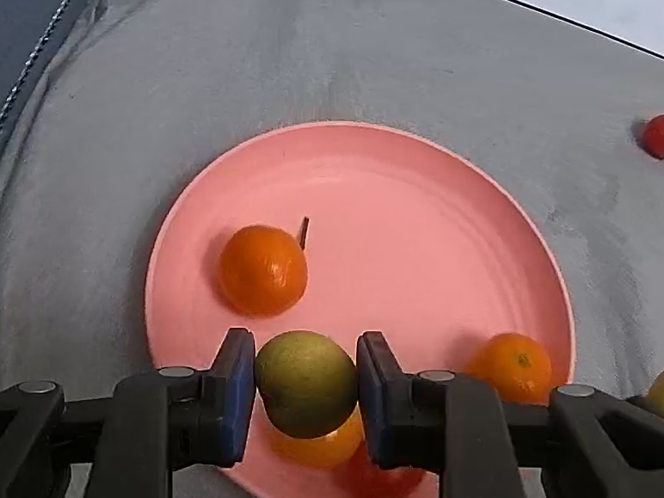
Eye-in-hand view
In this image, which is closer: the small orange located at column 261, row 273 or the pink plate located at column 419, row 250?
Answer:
the small orange
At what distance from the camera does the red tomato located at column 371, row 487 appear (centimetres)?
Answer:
23.7 centimetres
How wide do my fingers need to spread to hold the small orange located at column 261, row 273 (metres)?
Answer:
0.038 metres
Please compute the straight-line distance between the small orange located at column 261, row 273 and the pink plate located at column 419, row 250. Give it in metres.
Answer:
0.092 metres
